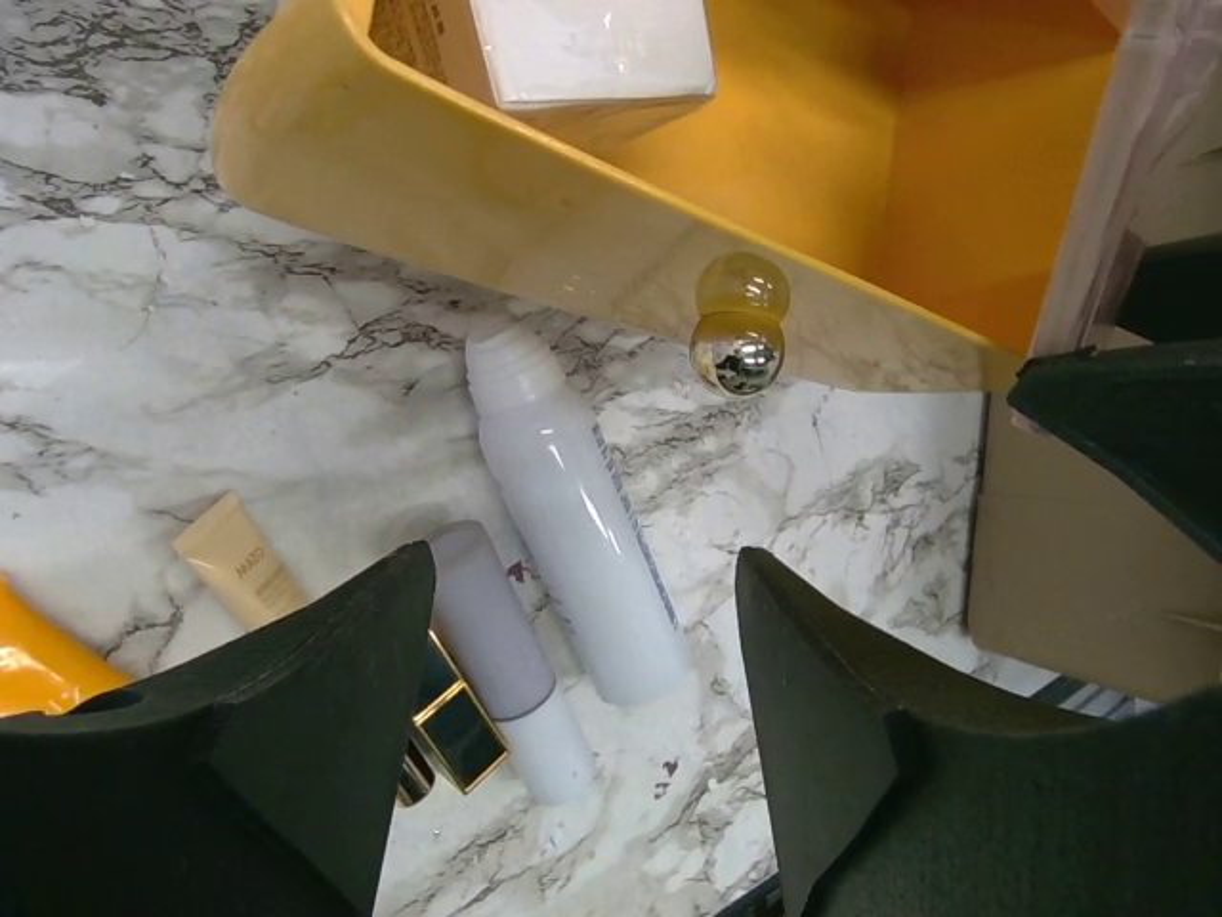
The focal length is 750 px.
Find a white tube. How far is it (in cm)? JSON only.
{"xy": [541, 440], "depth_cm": 26.5}
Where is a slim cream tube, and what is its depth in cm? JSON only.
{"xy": [222, 545], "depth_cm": 22.7}
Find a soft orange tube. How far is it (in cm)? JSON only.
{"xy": [52, 673], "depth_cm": 20.2}
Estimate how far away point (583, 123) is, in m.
0.15
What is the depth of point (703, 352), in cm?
17.7
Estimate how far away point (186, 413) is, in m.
0.23
